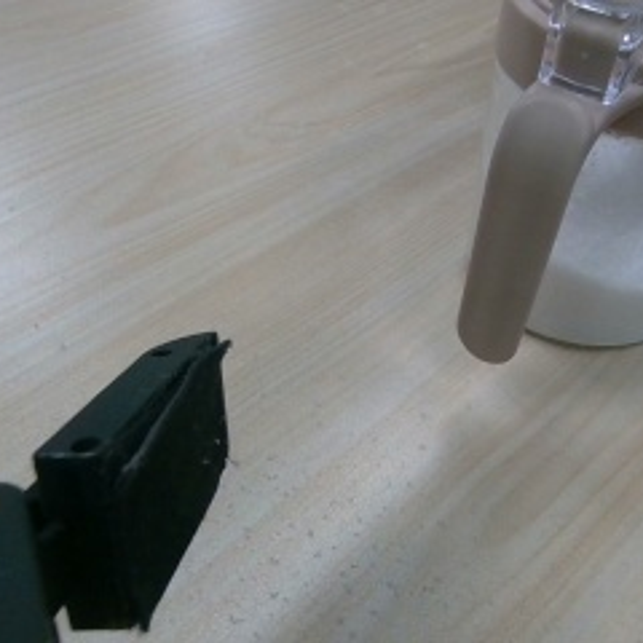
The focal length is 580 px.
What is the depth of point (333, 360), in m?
0.181
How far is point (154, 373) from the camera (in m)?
0.081
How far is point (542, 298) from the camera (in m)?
0.176
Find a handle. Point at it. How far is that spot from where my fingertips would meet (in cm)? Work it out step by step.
Where the fingertips would meet: pixel (446, 360), depth ≈ 11.4 cm
Handle: pixel (561, 119), depth ≈ 11.2 cm
Ahead = object depth - fingertip depth = 11.2 - 11.4 = -0.2 cm
Right of the fingertips ≈ 2.2 cm
Down from the fingertips ≈ -4.6 cm
Straight-line distance = sqrt(ahead^2 + right^2 + down^2) = sqrt((-0.2)^2 + 2.2^2 + (-4.6)^2) = 5.1 cm
